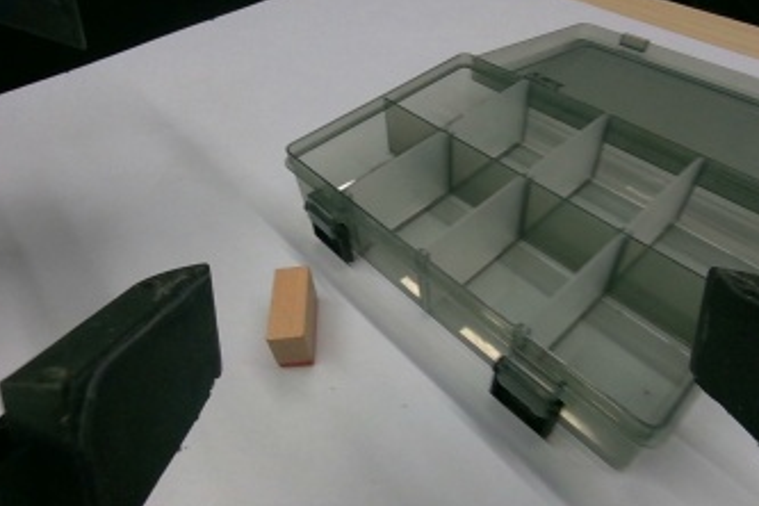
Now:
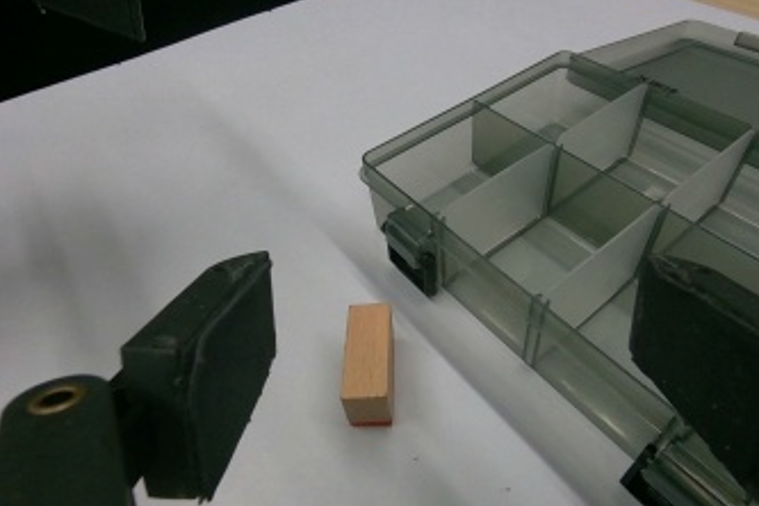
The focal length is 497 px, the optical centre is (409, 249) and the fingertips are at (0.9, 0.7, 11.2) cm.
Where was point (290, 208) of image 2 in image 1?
[230, 196]
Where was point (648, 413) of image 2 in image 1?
[505, 336]
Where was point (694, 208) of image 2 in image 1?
[563, 181]
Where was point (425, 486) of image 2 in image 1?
[340, 409]
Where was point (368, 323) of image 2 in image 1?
[291, 282]
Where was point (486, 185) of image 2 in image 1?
[386, 168]
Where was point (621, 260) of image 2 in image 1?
[500, 224]
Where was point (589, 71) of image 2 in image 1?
[485, 71]
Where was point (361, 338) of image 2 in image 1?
[284, 293]
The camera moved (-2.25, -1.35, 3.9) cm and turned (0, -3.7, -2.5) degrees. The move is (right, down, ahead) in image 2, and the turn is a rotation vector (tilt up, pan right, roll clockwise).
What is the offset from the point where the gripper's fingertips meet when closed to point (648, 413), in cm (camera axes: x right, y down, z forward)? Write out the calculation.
In image 1: (505, 336)
Lens distortion: small
Corrected for the turn = (505, 336) rotated by (0, 3.7, 2.5) degrees = (535, 342)
Shift in x = 535 - 648 = -113 px
Pixels from centre = 535 - 409 = 126 px
Depth = (focal length × move right - pixels from centre × move ahead) / shift = (497 × (-2.25) - 126 × 3.9) / (-113) = (-1118.25 - 491.4) / (-113) = -1609.65 / (-113) = 14.2 cm
Right of the camera = (x - centre x) × depth / focal length = (648 - 409) × 14.2 / 497 = 6.8 cm
Down from the camera = (y - centre y) × depth / focal length = (413 - 249) × 14.2 / 497 = 4.7 cm
From the fingertips = (right, down, depth) - fingertips = (6.8, 4.7, 14.2) - (0.9, 0.7, 11.2) = (5.9, 4.0, 3.0) cm
Between the fingers? no
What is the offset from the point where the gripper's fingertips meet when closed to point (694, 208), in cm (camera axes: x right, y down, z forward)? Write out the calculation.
In image 1: (563, 181)
Lens distortion: small
Corrected for the turn = (563, 181) rotated by (0, 3.7, 2.5) degrees = (602, 187)
Shift in x = 602 - 694 = -92 px
Pixels from centre = 602 - 409 = 193 px
Depth = (focal length × move right - pixels from centre × move ahead) / shift = (497 × (-2.25) - 193 × 3.9) / (-92) = (-1118.25 - 752.7) / (-92) = -1870.95 / (-92) = 20.3 cm
Right of the camera = (x - centre x) × depth / focal length = (694 - 409) × 20.3 / 497 = 11.6 cm
Down from the camera = (y - centre y) × depth / focal length = (208 - 249) × 20.3 / 497 = -1.7 cm
From the fingertips = (right, down, depth) - fingertips = (11.6, -1.7, 20.3) - (0.9, 0.7, 11.2) = (10.7, -2.4, 9.1) cm
Between the fingers? no
